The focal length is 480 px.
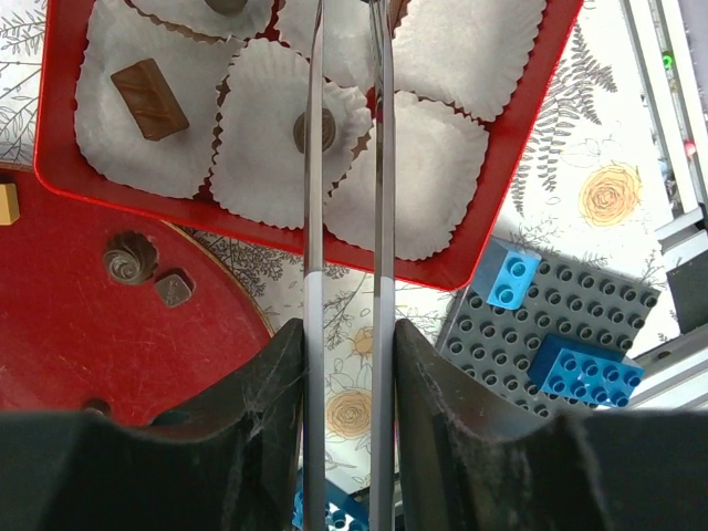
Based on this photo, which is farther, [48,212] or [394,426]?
[48,212]

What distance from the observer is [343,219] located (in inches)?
10.35

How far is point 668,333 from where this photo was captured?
333 millimetres

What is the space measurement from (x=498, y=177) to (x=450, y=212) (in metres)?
0.048

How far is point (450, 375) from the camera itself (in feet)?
0.316

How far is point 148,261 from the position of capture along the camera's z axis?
0.261 meters

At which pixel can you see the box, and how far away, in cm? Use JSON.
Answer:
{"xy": [65, 89], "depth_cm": 20.4}

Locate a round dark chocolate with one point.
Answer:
(299, 131)

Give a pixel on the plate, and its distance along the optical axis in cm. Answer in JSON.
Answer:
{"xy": [45, 332], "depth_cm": 27.7}

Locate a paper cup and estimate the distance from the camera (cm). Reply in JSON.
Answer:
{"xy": [254, 167], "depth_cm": 25.1}

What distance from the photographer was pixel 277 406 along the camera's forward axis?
3.36 inches

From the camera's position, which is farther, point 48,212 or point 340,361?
point 340,361

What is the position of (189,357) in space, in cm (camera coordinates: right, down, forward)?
(-10.1, 5.7, 29.3)

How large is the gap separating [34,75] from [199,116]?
0.082 metres

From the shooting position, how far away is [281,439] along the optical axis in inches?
3.30

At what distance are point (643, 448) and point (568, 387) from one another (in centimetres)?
30.0

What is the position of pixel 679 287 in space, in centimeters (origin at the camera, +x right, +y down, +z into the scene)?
(23.4, 1.5, 34.2)

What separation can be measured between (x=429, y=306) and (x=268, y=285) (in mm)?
102

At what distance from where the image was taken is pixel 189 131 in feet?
0.808

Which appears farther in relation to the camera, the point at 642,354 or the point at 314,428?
the point at 642,354

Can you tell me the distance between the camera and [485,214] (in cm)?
23.4
